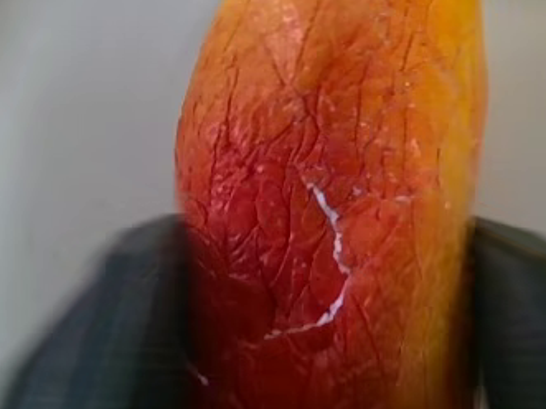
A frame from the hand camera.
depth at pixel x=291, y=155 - 7.8 cm
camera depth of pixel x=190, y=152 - 8.7 cm
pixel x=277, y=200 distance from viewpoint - 7.8 cm
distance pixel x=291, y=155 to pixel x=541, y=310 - 3.3 cm
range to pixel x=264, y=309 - 7.7 cm
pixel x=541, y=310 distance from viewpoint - 6.9 cm
